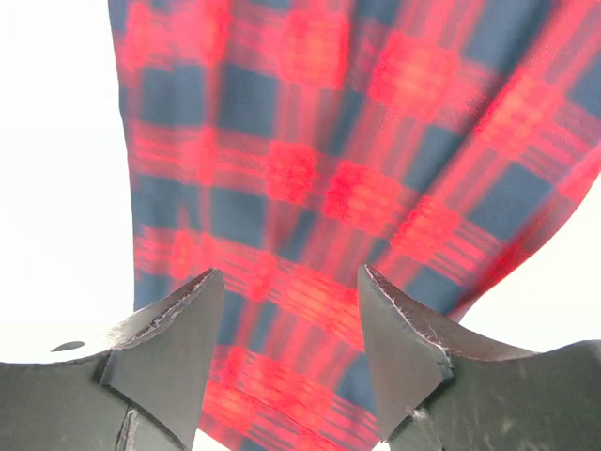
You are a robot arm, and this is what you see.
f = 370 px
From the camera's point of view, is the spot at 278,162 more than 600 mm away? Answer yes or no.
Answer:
no
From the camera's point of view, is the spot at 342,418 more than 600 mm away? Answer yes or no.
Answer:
no
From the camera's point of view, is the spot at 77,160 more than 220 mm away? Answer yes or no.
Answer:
yes
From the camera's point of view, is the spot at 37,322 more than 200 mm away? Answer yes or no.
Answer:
yes
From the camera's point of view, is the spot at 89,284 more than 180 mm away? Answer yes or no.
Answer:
yes
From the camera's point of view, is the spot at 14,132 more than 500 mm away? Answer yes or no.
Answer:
no
